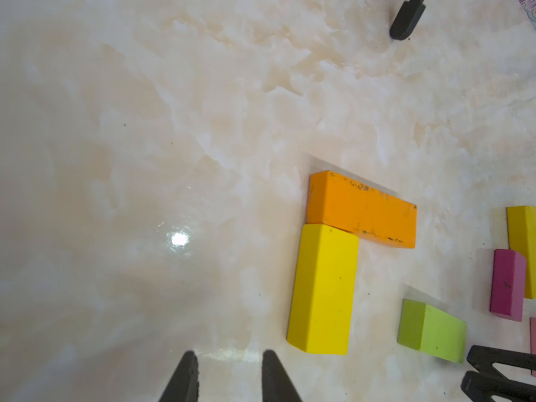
Distance between end-effector fingertips and the pink block at pixel <509, 262>? Answer in mm. A rough figure will do.
313
Distance between end-effector fingertips and the yellow block at pixel <327, 257>? Answer in mm. A rough figure will do.
71
Distance between end-effector fingertips and the orange block at pixel <348, 205>? Answer in mm. A rough figure will do.
101
